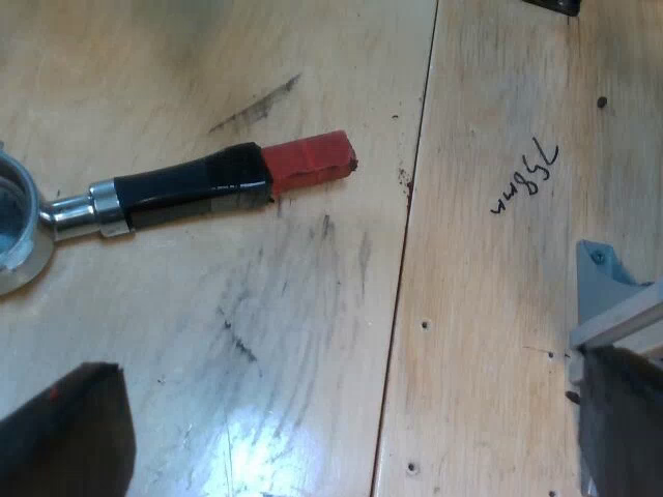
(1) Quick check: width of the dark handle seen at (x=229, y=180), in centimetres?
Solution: ~2.5 cm.
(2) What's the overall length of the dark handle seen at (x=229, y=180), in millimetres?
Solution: ~71 mm.
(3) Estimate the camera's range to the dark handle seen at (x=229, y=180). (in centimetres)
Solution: ~30.3 cm.
